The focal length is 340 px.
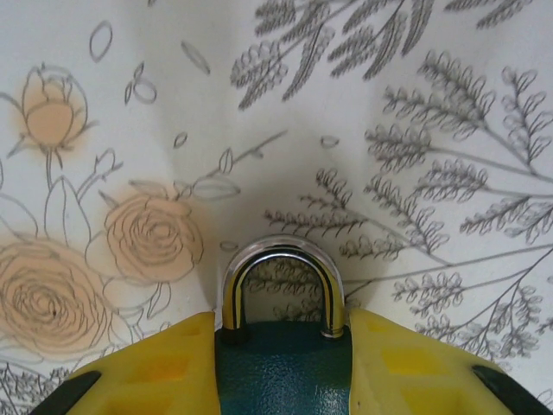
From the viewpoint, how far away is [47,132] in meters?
0.083

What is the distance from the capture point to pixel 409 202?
85 mm

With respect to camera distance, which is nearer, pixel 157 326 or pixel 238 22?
pixel 238 22

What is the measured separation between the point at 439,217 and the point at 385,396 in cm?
4.8

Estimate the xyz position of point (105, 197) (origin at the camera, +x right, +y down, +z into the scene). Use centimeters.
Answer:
(-4.6, -0.3, 8.8)

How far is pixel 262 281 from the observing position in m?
0.094

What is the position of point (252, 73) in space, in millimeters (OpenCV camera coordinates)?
(-6, -31, 76)

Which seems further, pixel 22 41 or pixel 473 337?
pixel 473 337

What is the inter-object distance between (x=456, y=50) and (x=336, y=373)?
0.080 m

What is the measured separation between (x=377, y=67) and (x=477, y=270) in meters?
0.059

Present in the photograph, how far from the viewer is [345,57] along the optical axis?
0.074m

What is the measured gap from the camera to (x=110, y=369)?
0.065 metres

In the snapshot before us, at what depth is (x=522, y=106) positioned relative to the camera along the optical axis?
76mm

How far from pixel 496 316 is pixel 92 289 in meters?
0.116

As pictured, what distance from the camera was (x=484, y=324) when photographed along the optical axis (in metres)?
0.095

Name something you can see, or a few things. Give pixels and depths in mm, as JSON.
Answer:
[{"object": "small blue padlock", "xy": [282, 372], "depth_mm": 82}, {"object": "silver shackle", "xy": [278, 260], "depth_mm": 91}]

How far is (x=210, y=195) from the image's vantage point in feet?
0.283
